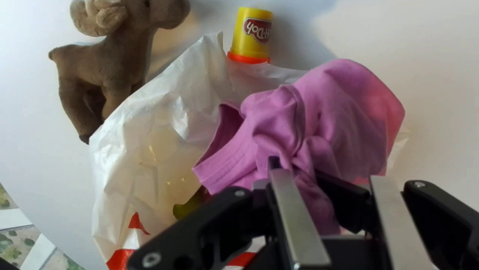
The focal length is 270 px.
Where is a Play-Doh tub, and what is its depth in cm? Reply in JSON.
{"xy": [252, 35], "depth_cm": 29.5}
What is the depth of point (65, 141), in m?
0.427
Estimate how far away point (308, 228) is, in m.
0.088
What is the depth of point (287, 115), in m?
0.146
